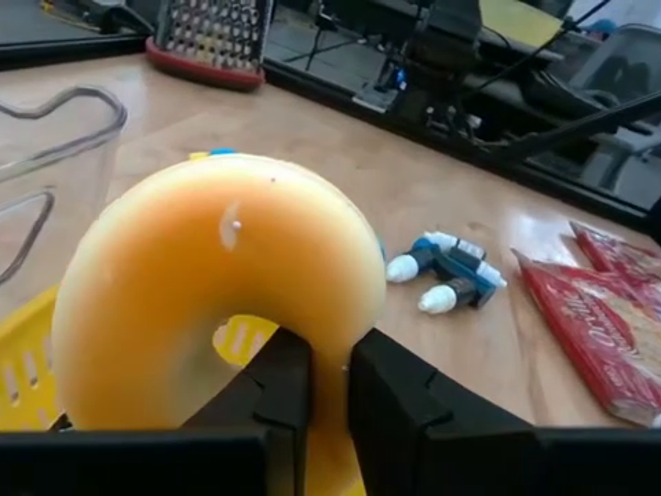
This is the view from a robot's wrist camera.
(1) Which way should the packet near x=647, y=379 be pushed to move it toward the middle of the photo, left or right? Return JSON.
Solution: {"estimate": "left"}
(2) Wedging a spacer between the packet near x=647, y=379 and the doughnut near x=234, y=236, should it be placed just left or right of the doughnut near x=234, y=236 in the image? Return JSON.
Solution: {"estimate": "right"}
